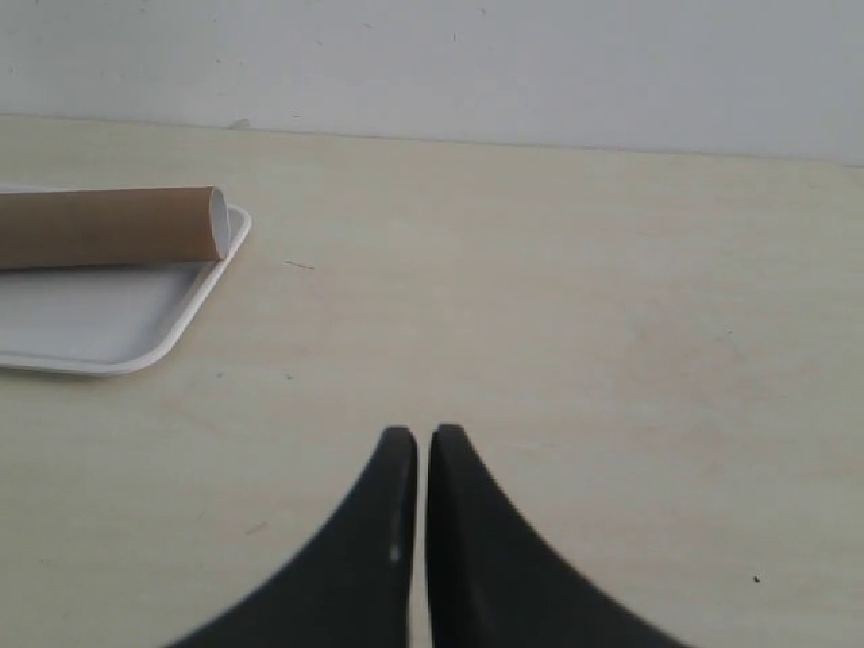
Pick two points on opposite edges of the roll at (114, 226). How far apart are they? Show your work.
Physical size ≈ 4.7 cm
Edges: (113, 190), (116, 263)
Size in the image = √((116 - 113)² + (263 - 190)²) = 73 px
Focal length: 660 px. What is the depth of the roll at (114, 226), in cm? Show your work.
Distance = focal length · physical size / size in the image = 660 · 4.7 / 73 = 42.5 cm
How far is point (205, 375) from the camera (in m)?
0.37
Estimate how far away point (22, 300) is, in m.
0.42
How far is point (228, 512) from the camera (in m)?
0.30
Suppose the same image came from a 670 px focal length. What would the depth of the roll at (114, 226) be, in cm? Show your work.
Distance = focal length · physical size / size in the image = 670 · 4.7 / 73 = 43.1 cm
